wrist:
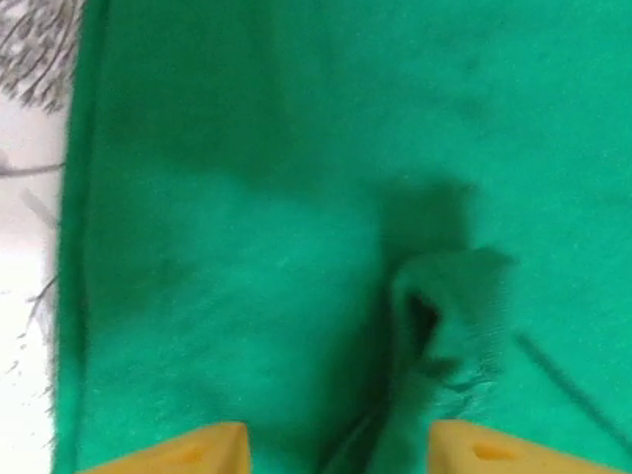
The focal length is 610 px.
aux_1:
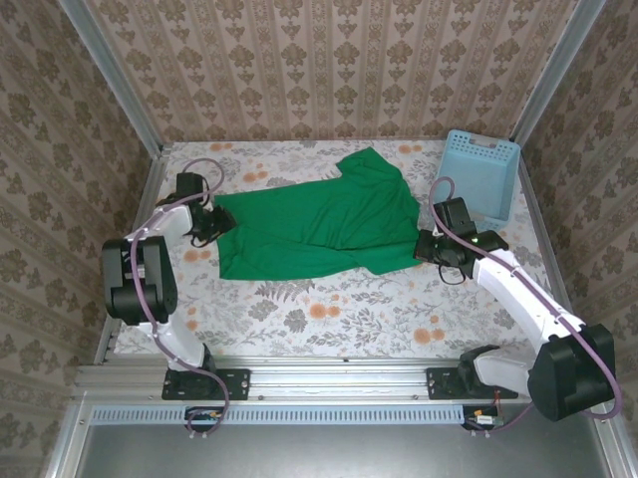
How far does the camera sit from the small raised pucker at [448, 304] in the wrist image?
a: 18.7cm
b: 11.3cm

b

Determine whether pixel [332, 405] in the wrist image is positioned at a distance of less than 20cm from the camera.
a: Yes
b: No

a

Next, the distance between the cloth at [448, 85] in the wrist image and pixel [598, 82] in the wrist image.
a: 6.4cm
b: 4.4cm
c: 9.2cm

b

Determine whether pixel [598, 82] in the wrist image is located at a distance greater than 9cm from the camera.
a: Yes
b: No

a

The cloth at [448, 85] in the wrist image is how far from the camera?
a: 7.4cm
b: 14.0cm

b

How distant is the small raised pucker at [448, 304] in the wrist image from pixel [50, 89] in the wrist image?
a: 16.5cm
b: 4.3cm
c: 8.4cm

c

